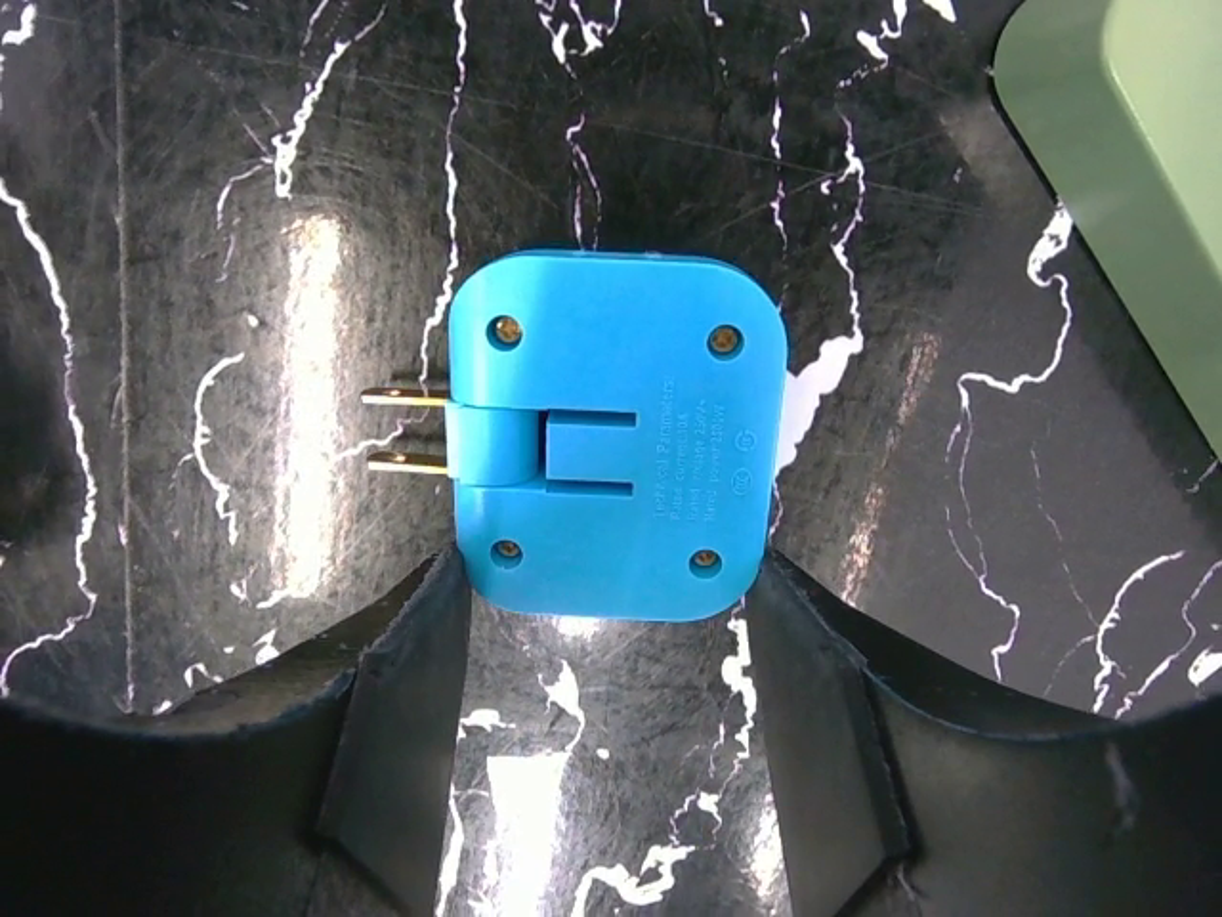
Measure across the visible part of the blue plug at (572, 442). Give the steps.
Actual size: about 6.3 cm
Opposite edges: (562, 616), (583, 252)
Apparent size = sqrt((583 - 562)^2 + (616 - 252)^2) = 365 px
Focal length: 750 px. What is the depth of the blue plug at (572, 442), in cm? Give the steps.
Distance from the camera = focal length * actual size / apparent size = 750 * 6.3 / 365 = 12.9 cm
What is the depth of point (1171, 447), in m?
0.144
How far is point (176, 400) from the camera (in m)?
0.143
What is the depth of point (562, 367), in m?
0.121
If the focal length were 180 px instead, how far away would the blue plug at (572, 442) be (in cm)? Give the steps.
Distance from the camera = focal length * actual size / apparent size = 180 * 6.3 / 365 = 3.1 cm
